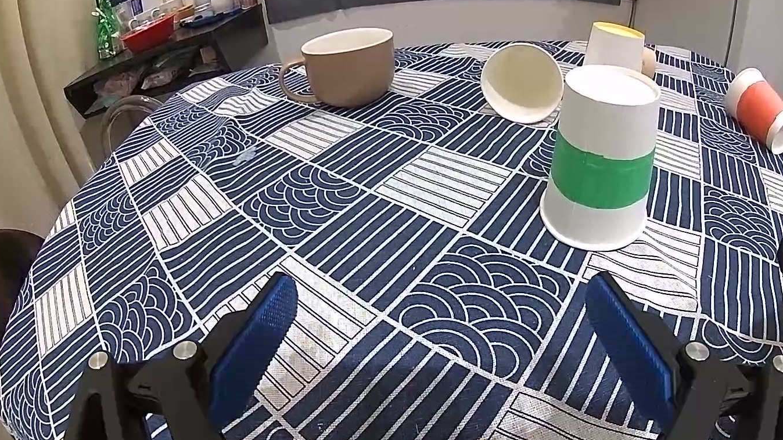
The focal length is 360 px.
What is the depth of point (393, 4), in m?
0.98
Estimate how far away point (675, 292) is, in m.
0.16
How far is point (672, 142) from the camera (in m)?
0.30
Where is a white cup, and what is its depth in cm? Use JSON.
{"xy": [522, 80], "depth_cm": 32.3}
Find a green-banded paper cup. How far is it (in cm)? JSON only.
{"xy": [593, 204], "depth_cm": 18.3}
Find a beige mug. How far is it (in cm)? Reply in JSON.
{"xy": [348, 65], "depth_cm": 32.8}
